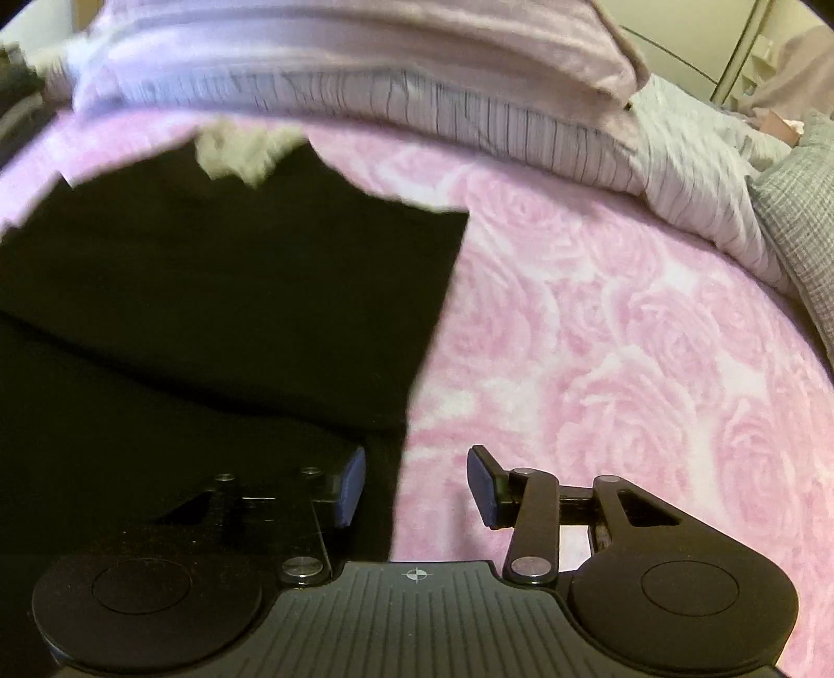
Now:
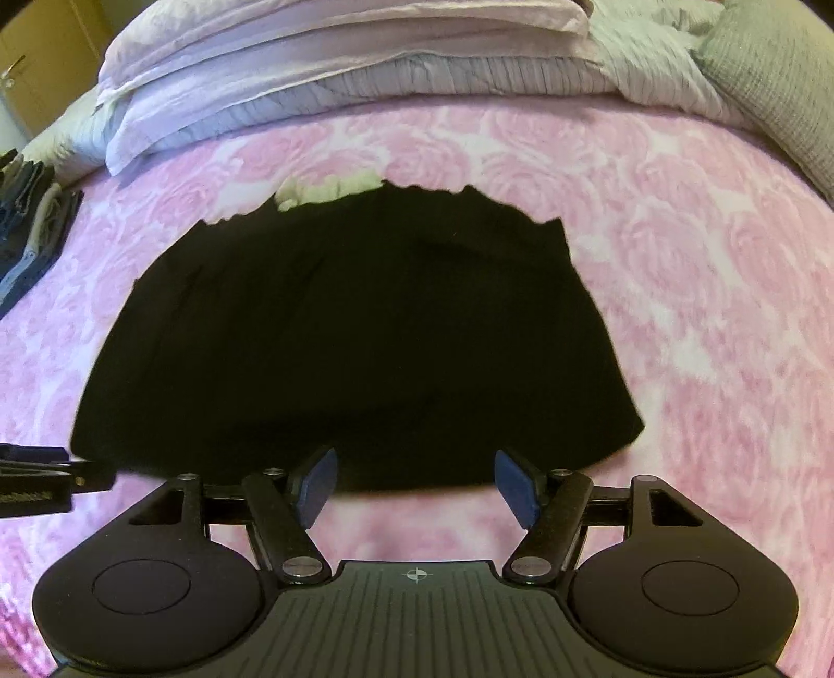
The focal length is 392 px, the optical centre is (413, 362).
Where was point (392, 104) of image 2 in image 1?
[358, 124]
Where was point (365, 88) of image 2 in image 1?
[331, 95]
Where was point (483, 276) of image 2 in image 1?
[294, 395]
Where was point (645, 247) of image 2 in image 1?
[594, 422]
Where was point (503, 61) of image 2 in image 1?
[508, 110]
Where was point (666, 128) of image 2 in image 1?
[688, 259]
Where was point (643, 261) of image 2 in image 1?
[582, 443]
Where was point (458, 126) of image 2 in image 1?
[414, 171]
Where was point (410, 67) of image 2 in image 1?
[390, 83]
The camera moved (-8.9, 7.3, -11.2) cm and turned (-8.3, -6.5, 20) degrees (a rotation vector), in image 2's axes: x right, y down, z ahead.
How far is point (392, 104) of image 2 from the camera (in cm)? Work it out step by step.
Same point in image 1: (358, 124)
Lens distortion: too large to triangulate
Estimated depth ≈ 45.5 cm
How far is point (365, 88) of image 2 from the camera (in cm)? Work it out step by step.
Same point in image 1: (331, 95)
Lens distortion: too large to triangulate
Estimated depth ≈ 42.7 cm
